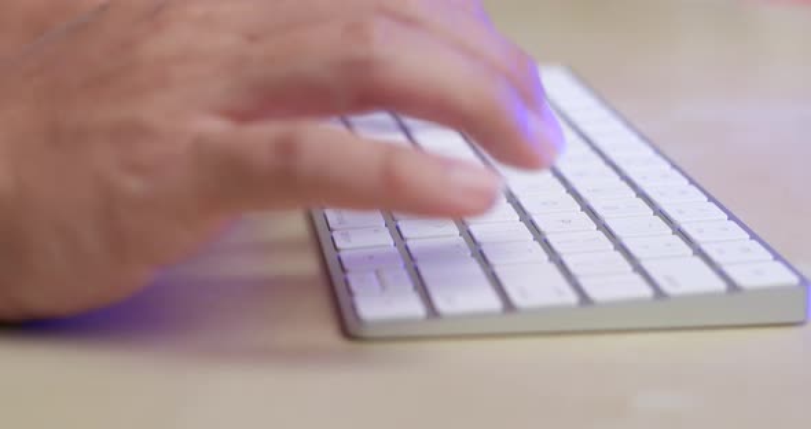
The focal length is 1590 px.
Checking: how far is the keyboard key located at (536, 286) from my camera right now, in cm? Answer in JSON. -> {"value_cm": 37.3}
